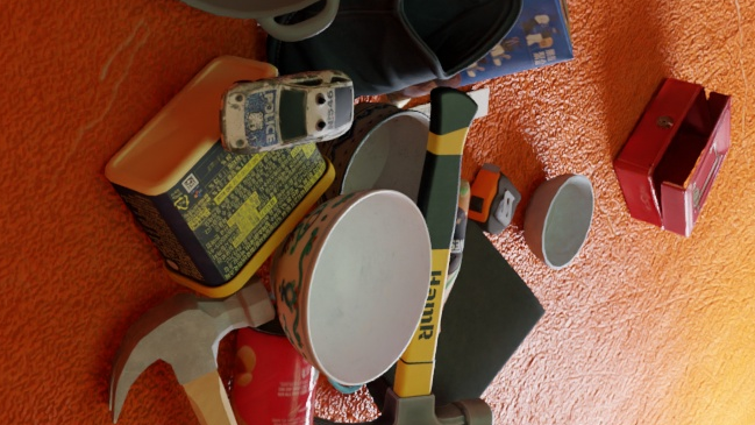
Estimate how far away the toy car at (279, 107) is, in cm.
70.3
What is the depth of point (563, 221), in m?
1.144
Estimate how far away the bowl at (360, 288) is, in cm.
79.4
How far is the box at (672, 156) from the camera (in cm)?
133.0
